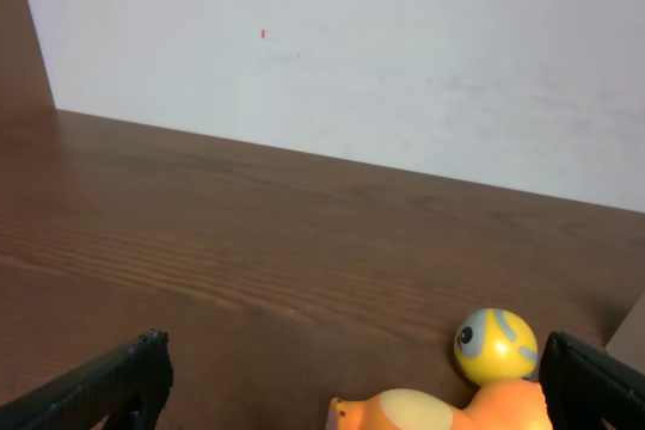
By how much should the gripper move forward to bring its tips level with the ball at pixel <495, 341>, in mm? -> About 129 mm, forward only.
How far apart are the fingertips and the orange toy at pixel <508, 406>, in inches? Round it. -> The fingertips are 6 in from the orange toy at pixel <508, 406>.
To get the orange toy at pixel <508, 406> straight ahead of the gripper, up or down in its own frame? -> To aim directly at the orange toy at pixel <508, 406>, the end effector must shift, in its own frame, down.
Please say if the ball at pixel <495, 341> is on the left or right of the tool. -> I'd say right.
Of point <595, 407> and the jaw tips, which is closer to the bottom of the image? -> Point <595, 407> is closer to the bottom edge than the jaw tips.
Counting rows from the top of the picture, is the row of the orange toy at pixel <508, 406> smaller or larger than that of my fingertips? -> The row number is larger for the orange toy at pixel <508, 406>.
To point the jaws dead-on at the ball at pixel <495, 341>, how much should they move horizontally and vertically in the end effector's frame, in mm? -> To center the ball at pixel <495, 341> on the tool axis, the gripper moves 99 mm to the right and 120 mm down.
